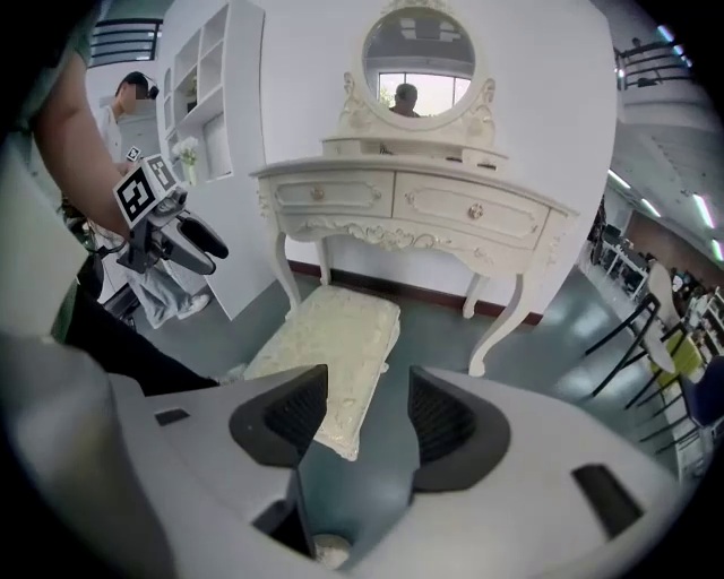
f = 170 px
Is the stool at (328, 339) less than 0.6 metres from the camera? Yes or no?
Yes.
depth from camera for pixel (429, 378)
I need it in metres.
Around 0.075 metres.
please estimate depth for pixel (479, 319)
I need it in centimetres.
Around 98.5 centimetres.
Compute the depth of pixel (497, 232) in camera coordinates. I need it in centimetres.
Around 35.0 centimetres.
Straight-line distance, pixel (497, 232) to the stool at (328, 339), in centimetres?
Around 50.7 centimetres.
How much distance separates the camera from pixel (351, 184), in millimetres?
Around 400 millimetres.
